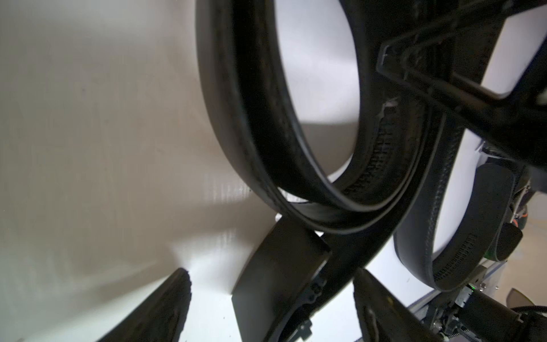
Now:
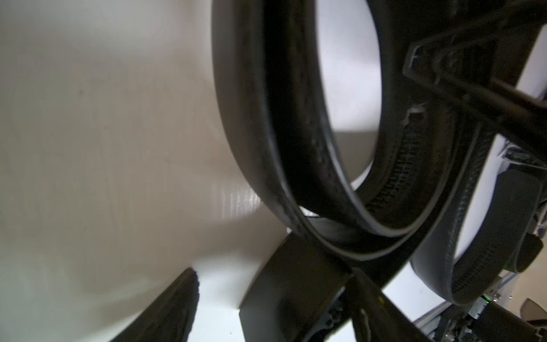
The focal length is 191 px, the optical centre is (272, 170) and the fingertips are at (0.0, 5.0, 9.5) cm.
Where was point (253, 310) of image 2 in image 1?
[245, 294]
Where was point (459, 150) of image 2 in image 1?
[428, 139]
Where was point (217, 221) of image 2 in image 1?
[208, 209]
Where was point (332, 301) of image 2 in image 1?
[313, 275]
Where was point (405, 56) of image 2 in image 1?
[377, 55]
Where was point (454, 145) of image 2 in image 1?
[423, 134]
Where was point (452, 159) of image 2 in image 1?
[421, 147]
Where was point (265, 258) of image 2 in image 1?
[256, 244]
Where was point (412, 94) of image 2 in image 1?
[385, 90]
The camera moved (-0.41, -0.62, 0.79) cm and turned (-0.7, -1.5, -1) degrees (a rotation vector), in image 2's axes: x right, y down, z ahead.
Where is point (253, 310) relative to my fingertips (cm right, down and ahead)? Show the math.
Same point in image 1: (245, 294)
Lens distortion: small
Corrected for the turn = (245, 294) rotated by (0.7, 1.5, 1) degrees = (248, 290)
Disparity in y = 290 - 310 = -20 px
Pixels from centre = 290 - 170 = 120 px
Depth = (focal length * move down - pixels from centre * move ahead) / disparity = (191 * (-0.62) - 120 * 0.79) / (-20) = (-118.42 - 94.8) / (-20) = -213.22 / (-20) = 10.7 cm
Right of the camera ~ -1.1 cm
Down from the camera ~ 7.4 cm
From the fingertips = (right, down, depth) - fingertips = (-1.1, 7.4, 10.7) - (0.0, 5.0, 9.5) = (-1.1, 2.4, 1.2) cm
Would closing now pinch that exact spot? no
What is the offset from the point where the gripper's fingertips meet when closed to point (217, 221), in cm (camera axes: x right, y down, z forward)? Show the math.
Same point in image 1: (208, 209)
Lens distortion: small, but non-square pixels can throw off triangulation
Estimated depth ~ 9.3 cm
Right of the camera = (x - centre x) * depth / focal length = (217 - 272) * 9.3 / 191 = -2.7 cm
Down from the camera = (y - centre y) * depth / focal length = (221 - 170) * 9.3 / 191 = 2.5 cm
From the fingertips = (right, down, depth) - fingertips = (-2.7, 2.5, 9.3) - (0.0, 5.0, 9.5) = (-2.7, -2.5, -0.2) cm
Would closing now pinch that exact spot? no
